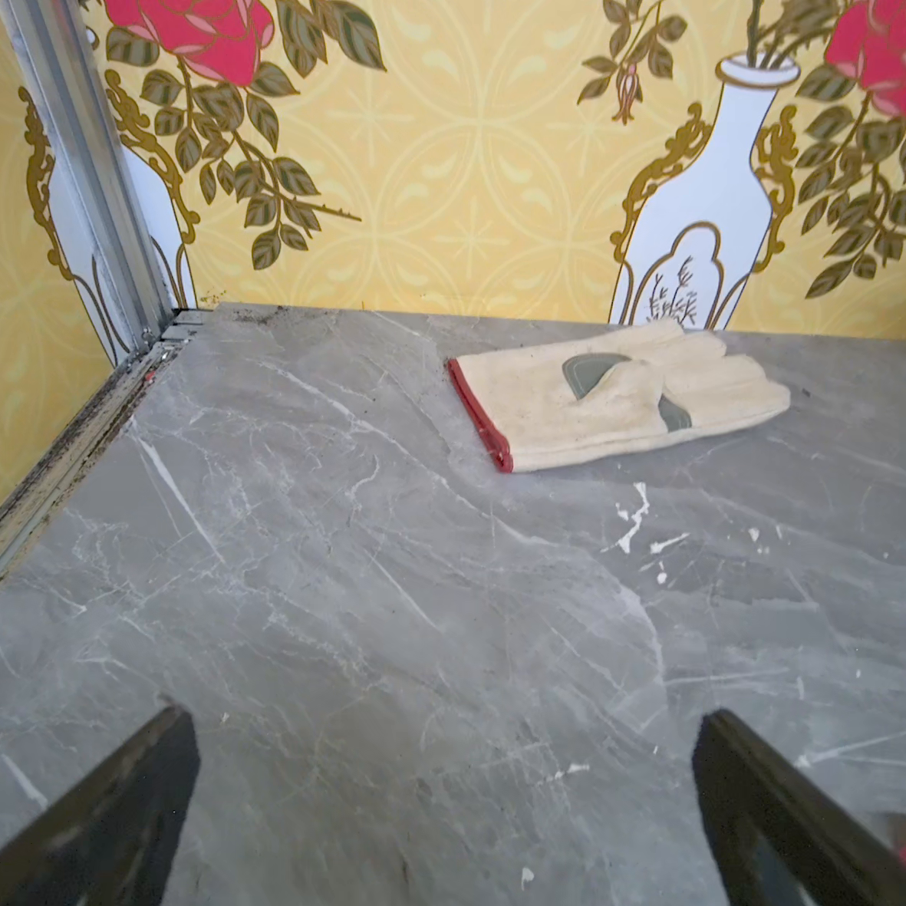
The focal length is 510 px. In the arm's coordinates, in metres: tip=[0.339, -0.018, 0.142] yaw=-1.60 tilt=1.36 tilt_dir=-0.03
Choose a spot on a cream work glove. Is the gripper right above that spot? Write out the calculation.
Cream work glove: at (614, 400)
Where the gripper would land: below the picture
Offset right in the picture ≈ 0.135 m
Offset up in the picture ≈ 0.276 m
Picture right, in the arm's axes = (cos(yaw), sin(yaw)) = (cos(-1.60), sin(-1.60)) = (-0.029, -1.000)
Picture up, in the arm's axes = (-sin(yaw), cos(yaw)) = (1.000, -0.029)
Move = offset right × picture right + offset up × picture up = 0.135 × (-0.029, -1.000) + 0.276 × (1.000, -0.029) = (0.272, -0.143) m
Target = tip + move = (0.339, -0.018) + (0.272, -0.143) = (0.611, -0.161) m
Distance to move = √(0.272² + (-0.143)²) = 0.307 m
Lined up (within 0.02 m)? 0.307 ≥ 0.02, so no
